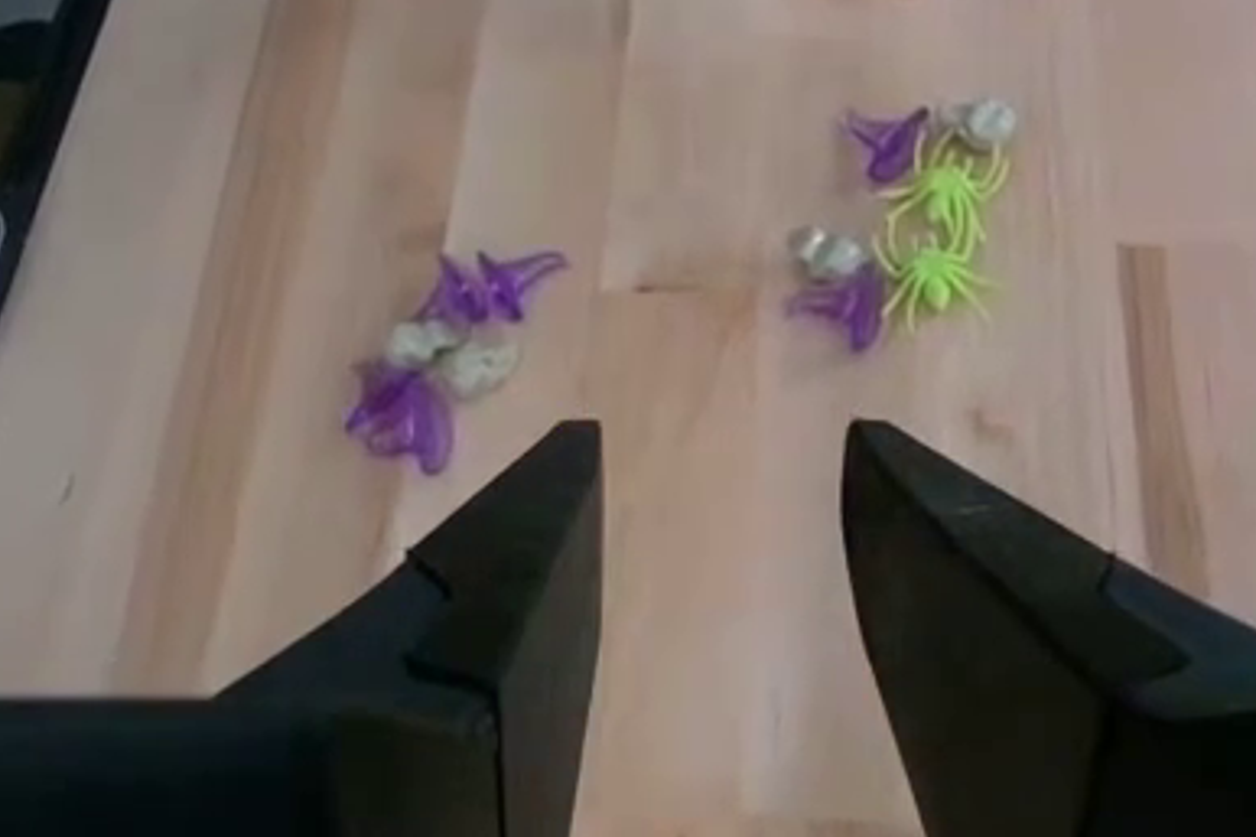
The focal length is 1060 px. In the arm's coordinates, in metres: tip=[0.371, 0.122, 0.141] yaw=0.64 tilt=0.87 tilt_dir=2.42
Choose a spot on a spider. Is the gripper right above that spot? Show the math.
Spider: pixel (932, 275)
Where the gripper would land: (849, 680)
Error right in the image ≈ 0.029 m
Error up in the image ≈ 0.094 m
Image right, in the arm's axes = (cos(yaw), sin(yaw)) = (cos(0.64), sin(0.64)) = (0.802, 0.597)
Image up, in the arm's axes = (-sin(yaw), cos(yaw)) = (-0.597, 0.802)
Move = error right · image right + error up · image up = 0.029 · (0.802, 0.597) + 0.094 · (-0.597, 0.802) = (-0.033, 0.093) m
New position = tip + move = (0.371, 0.122) + (-0.033, 0.093) = (0.338, 0.215) m
Length of the move = √((-0.033)² + 0.093²) = 0.099 m
Lined up (within 0.02 m)? 0.099 ≥ 0.02, so no
